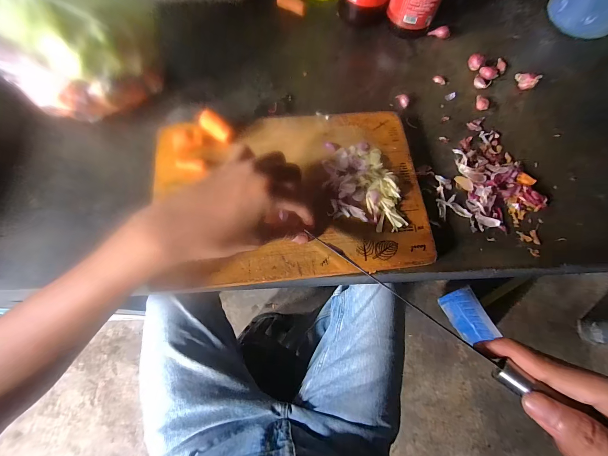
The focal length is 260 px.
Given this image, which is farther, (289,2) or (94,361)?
(94,361)

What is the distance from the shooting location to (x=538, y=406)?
6.39 inches

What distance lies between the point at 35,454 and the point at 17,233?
1079 millimetres

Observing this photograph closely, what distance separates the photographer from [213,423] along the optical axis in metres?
0.417

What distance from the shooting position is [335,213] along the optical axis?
0.288m

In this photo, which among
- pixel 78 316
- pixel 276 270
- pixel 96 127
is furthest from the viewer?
pixel 96 127

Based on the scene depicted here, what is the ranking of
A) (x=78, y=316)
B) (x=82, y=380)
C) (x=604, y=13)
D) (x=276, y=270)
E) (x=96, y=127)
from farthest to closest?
1. (x=82, y=380)
2. (x=604, y=13)
3. (x=96, y=127)
4. (x=276, y=270)
5. (x=78, y=316)

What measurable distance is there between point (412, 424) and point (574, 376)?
987 mm

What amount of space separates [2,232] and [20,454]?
1082mm

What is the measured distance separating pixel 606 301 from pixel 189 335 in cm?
161.4

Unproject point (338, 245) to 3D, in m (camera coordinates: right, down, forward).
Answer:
(0.037, 0.019, 0.279)

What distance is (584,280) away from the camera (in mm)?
1129

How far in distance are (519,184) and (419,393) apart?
922mm

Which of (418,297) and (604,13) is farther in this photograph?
(418,297)

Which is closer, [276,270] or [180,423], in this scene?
[276,270]

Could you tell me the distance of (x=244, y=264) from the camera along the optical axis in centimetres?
26.6

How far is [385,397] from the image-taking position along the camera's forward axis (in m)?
0.455

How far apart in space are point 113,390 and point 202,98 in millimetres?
1090

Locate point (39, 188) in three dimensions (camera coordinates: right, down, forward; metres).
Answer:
(-0.303, -0.045, 0.303)

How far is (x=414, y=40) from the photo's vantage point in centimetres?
40.2

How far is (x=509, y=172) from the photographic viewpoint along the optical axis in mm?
325

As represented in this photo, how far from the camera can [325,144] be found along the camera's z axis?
318 mm

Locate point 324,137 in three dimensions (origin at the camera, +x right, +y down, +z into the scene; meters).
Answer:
(0.025, -0.110, 0.321)
